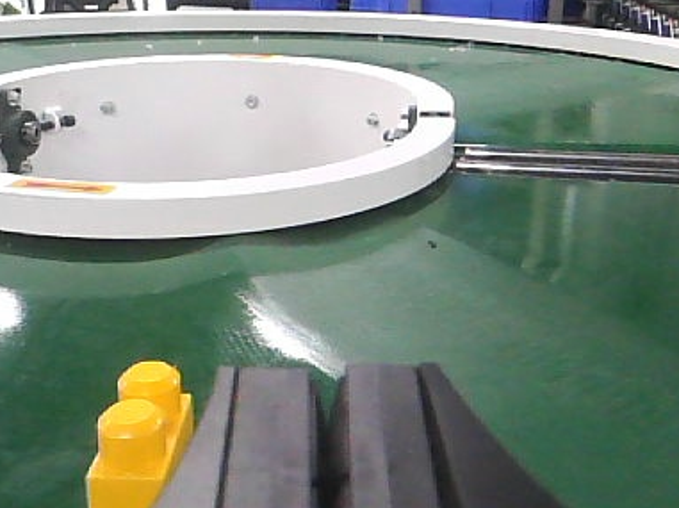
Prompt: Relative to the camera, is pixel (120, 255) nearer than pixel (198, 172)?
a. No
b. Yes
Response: b. Yes

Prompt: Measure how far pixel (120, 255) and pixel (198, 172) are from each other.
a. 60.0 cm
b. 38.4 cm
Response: a. 60.0 cm

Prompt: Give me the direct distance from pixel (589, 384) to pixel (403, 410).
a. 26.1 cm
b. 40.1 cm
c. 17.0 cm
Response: b. 40.1 cm

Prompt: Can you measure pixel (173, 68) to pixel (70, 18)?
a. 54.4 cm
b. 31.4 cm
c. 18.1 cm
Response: a. 54.4 cm

